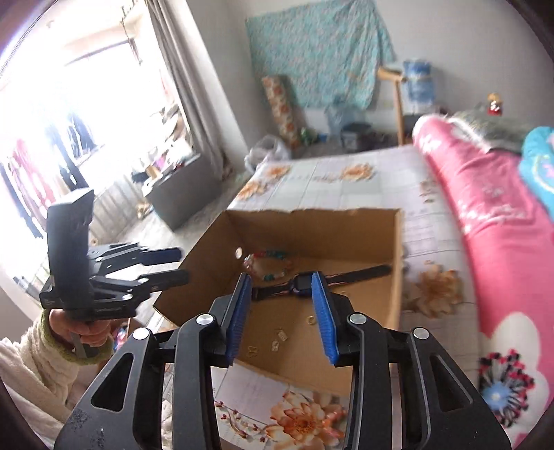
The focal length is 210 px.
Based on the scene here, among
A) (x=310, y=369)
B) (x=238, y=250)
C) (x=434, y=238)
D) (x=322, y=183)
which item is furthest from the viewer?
(x=322, y=183)

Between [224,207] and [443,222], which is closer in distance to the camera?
[443,222]

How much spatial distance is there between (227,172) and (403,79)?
1.728m

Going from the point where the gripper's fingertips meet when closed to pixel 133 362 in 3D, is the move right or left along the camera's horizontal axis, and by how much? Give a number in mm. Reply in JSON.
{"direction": "left", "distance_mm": 51}

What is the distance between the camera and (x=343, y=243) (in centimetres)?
31.9

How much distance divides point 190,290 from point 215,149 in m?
1.758

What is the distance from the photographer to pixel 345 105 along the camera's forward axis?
5.255ft

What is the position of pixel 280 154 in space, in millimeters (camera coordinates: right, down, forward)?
(-25, -623, 1738)

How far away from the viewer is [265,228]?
1.210ft

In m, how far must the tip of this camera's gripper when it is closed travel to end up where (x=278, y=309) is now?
0.202

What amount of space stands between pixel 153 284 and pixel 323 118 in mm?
2086

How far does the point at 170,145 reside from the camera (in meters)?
1.685

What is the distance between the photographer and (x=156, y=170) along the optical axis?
4.813ft

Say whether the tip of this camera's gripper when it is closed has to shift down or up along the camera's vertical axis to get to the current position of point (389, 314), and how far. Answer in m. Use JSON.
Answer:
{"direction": "down", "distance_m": 0.082}

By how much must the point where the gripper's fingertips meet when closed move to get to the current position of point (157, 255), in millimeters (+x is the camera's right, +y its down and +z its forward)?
(-155, -3, 96)

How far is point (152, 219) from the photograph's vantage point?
1.879 meters

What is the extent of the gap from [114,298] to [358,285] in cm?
30.9

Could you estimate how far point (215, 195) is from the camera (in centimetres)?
174.9

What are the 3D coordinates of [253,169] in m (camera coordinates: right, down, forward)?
(-0.256, -0.502, 1.760)

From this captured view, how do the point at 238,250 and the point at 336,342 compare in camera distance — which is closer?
the point at 336,342

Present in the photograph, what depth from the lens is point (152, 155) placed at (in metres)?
2.101

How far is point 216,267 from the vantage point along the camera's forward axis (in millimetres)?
368

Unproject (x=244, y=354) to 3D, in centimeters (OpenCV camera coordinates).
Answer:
(-5.7, 18.6, 26.9)

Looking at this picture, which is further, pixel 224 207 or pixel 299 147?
pixel 299 147

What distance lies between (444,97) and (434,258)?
1.883 meters

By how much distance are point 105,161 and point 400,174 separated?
2.548 metres

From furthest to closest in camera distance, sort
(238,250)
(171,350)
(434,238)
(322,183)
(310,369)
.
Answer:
(322,183) > (238,250) > (434,238) > (310,369) > (171,350)
